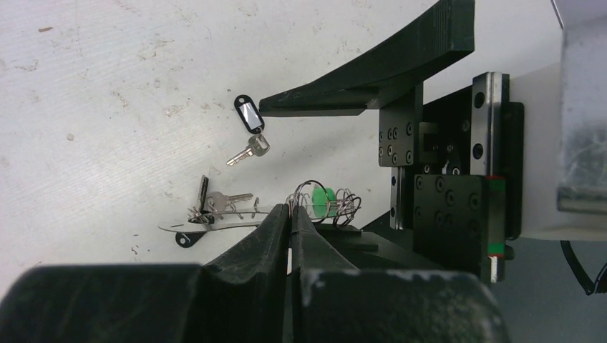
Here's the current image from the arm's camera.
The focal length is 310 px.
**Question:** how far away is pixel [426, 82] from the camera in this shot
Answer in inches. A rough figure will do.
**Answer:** about 17 inches

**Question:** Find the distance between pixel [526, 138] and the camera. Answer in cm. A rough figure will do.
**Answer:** about 11 centimeters

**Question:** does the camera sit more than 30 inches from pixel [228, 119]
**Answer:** no

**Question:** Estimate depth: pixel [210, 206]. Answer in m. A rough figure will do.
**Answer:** about 0.34 meters

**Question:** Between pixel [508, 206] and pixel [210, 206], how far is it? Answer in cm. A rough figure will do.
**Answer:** about 29 centimeters

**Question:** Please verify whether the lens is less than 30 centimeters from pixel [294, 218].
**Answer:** yes

